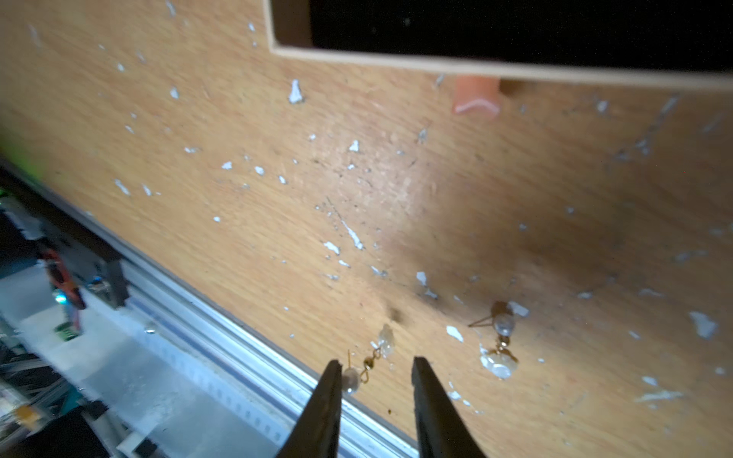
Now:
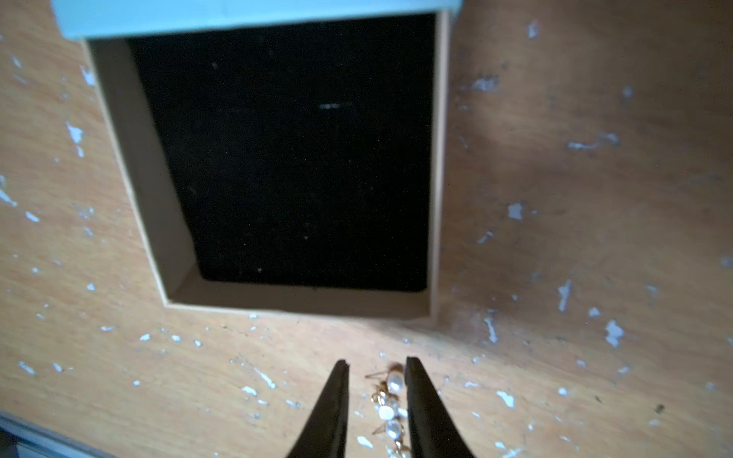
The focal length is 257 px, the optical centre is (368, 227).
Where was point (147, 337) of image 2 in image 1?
[229, 165]
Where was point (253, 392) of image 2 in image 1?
[336, 249]
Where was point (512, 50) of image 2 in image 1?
out of view
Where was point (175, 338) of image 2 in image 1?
[259, 170]
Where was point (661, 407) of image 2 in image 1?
out of view
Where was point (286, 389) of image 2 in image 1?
[375, 253]
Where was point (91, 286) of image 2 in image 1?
[174, 93]
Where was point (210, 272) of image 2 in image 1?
[326, 34]
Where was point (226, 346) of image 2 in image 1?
[314, 188]
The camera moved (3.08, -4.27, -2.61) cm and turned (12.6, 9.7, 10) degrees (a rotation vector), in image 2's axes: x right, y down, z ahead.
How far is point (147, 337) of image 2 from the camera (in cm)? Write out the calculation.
In image 1: (229, 165)
Lens distortion: small, but non-square pixels can throw off triangulation
Depth by eye ≈ 13.7 cm
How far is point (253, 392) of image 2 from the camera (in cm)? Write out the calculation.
In image 1: (336, 249)
Lens distortion: small, but non-square pixels can throw off triangulation
Depth by eye ≈ 13.7 cm
